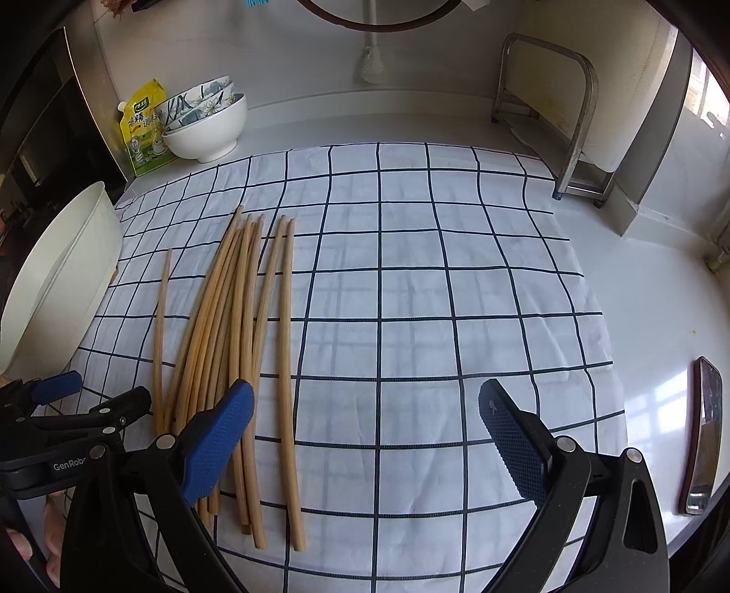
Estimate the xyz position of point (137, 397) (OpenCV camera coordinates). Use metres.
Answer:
(-0.139, 0.053, 0.122)

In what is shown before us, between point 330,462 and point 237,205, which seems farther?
point 237,205

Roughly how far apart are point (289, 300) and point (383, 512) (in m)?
0.14

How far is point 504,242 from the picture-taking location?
202 mm

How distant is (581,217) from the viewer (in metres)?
0.22

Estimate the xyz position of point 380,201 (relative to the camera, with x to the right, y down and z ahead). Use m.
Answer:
(0.012, -0.097, 0.235)

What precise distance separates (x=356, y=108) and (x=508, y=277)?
355 millimetres

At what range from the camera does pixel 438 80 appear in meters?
0.31

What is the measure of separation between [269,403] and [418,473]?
0.09m

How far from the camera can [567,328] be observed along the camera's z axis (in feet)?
0.52

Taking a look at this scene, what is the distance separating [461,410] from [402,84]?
1.424ft

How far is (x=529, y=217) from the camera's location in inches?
8.58

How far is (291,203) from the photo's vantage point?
242 mm

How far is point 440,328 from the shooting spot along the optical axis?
0.17 meters

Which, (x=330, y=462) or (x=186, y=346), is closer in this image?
(x=330, y=462)

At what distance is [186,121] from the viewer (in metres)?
0.24

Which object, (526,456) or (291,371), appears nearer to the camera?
(526,456)
